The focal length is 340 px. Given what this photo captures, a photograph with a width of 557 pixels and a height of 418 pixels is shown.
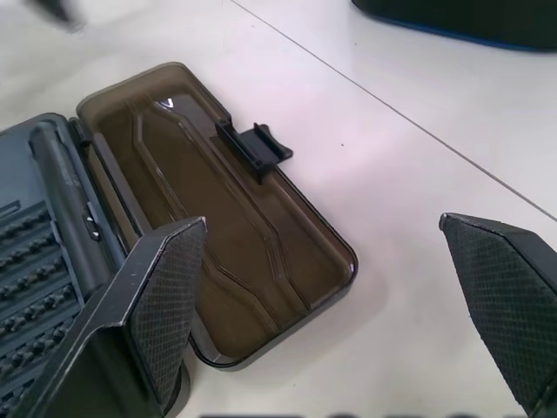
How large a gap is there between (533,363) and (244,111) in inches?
8.69

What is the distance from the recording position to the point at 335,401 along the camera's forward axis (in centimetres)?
14.0

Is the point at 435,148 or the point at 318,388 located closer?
the point at 318,388

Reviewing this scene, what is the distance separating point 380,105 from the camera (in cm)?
24.7

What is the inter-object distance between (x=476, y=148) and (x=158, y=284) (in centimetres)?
22.2

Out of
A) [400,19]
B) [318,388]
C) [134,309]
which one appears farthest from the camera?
[400,19]

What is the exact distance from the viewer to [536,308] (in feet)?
0.212

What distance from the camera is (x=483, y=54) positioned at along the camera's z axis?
0.893 feet

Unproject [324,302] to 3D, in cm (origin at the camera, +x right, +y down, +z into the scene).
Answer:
(2.3, 4.3, 15.8)

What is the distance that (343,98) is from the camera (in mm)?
253

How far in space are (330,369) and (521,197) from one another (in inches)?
5.91

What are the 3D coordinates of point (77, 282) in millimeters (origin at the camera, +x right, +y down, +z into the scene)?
(-88, 33, 153)

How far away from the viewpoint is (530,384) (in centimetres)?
6.7

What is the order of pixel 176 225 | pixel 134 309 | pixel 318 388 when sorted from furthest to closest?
pixel 318 388 > pixel 176 225 > pixel 134 309

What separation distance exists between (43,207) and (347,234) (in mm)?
163

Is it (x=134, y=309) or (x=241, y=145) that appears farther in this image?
(x=241, y=145)

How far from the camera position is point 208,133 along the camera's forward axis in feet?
0.743

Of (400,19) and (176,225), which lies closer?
(176,225)

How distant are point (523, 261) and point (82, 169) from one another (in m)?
0.205

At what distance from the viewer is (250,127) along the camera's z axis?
23.8cm

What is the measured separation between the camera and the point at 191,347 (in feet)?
0.492

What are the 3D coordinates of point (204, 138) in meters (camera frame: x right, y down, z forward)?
(-0.045, -0.046, 0.224)

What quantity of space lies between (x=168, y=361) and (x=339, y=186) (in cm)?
15.4
